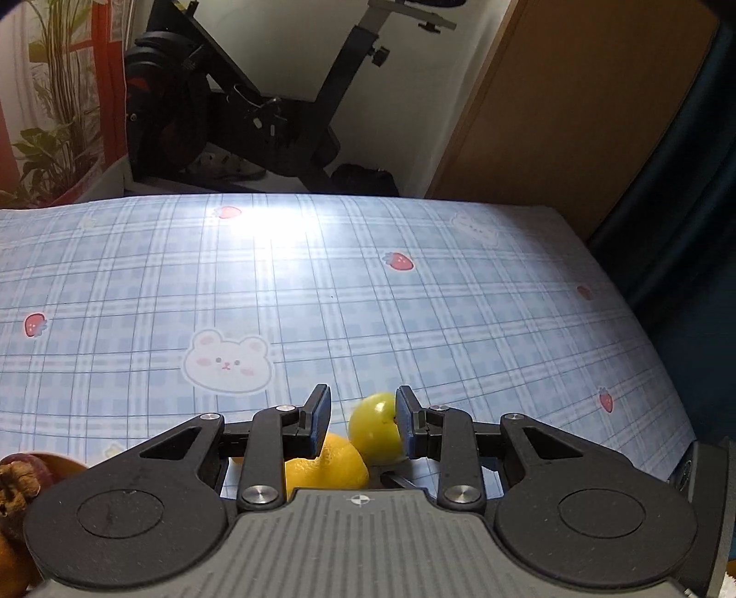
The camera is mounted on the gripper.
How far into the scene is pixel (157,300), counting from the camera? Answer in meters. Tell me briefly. I'd estimate 0.220 m.
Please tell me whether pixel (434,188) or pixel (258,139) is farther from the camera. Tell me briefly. It would be pixel (258,139).
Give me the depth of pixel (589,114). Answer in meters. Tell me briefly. That's 0.355 m.
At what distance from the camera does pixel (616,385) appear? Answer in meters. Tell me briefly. Its depth is about 0.281 m.
